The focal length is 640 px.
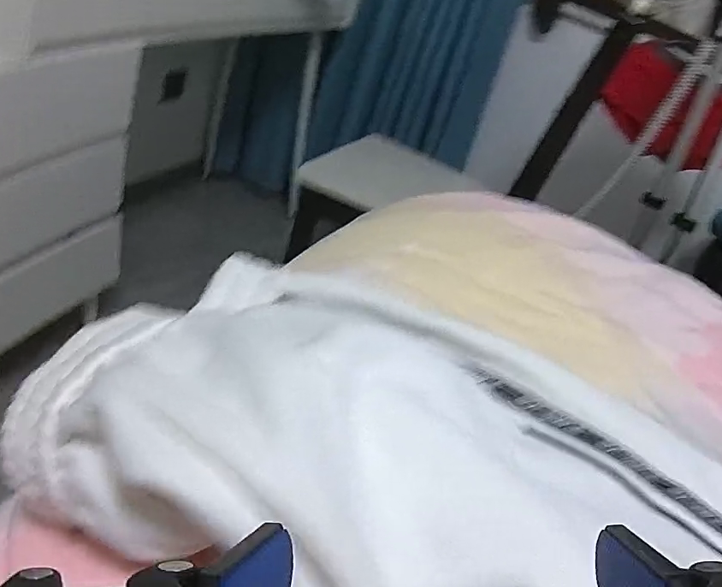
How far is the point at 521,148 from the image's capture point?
2043mm

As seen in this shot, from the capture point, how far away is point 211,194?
224.6cm

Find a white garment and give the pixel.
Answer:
(372, 420)

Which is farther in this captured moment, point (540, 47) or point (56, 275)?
point (540, 47)

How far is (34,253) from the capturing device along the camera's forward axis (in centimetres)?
117.3

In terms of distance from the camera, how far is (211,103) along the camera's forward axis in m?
2.218

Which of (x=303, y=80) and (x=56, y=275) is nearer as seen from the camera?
(x=56, y=275)

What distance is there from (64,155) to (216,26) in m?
0.482

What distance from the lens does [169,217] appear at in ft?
6.716

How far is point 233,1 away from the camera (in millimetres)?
1387

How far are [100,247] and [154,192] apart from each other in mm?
871

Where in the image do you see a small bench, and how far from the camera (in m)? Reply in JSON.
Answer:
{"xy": [381, 180], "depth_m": 1.472}

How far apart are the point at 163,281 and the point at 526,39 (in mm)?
1331

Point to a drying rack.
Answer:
(697,44)

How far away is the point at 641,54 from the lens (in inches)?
54.46

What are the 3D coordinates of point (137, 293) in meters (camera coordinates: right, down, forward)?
(-0.606, -0.013, 1.671)

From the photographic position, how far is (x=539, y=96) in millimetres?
1960

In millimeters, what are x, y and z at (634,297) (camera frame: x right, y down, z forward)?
(268, -1, 596)

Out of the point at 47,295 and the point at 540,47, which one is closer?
the point at 47,295

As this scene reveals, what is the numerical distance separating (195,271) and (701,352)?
149.5 centimetres
